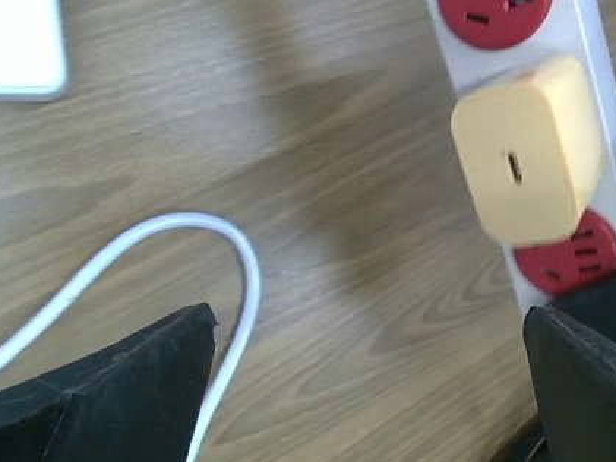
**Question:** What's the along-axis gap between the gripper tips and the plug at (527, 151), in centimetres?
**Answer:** 2.8 cm

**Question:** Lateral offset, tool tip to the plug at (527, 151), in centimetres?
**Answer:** Right by 4.0 cm

